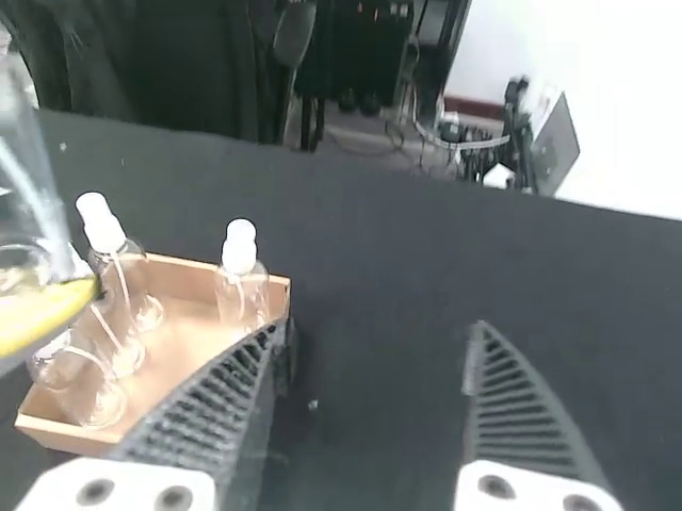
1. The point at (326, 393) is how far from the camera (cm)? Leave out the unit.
38.7
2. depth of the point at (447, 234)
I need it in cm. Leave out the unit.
49.1
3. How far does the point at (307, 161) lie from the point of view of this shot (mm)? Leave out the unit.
549
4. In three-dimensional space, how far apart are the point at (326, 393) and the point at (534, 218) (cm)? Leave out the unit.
28.8
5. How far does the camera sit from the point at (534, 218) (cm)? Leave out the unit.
50.8
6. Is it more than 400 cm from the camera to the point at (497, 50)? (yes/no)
No.
